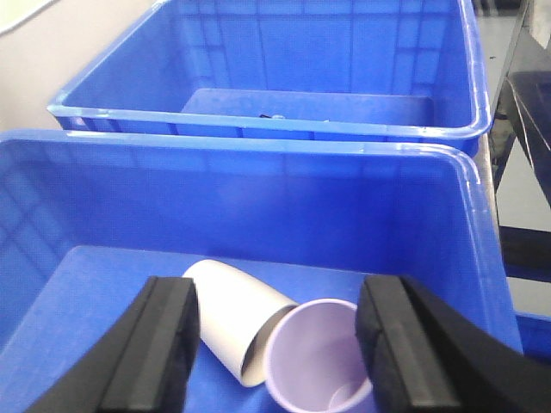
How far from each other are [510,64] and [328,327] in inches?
17.89

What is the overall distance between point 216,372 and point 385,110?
0.434 meters

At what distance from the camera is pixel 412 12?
56.5 cm

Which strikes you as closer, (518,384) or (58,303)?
(518,384)

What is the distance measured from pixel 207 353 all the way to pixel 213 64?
0.467m

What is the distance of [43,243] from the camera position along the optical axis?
0.452 meters

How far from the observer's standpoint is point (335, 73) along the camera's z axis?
650mm

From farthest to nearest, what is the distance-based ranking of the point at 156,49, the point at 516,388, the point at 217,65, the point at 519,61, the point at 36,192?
the point at 217,65, the point at 156,49, the point at 519,61, the point at 36,192, the point at 516,388

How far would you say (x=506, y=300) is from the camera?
0.748ft

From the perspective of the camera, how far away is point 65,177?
41.6cm

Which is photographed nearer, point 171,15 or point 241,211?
point 241,211

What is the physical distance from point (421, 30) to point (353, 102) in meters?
0.135

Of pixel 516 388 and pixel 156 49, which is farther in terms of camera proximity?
pixel 156 49

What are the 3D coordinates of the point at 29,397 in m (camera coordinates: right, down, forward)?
(-0.216, 0.185, 0.378)

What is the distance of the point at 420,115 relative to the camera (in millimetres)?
613

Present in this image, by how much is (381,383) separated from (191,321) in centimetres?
5.0

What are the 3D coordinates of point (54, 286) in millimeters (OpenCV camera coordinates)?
(-235, 104, 460)

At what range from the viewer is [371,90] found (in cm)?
65.4

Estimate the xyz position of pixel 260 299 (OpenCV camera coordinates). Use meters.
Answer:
(-0.011, 0.092, 0.353)

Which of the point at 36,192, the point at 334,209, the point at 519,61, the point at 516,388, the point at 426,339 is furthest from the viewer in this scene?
the point at 519,61

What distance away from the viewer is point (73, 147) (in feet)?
1.266

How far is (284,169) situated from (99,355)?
0.917 ft

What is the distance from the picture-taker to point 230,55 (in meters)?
0.675
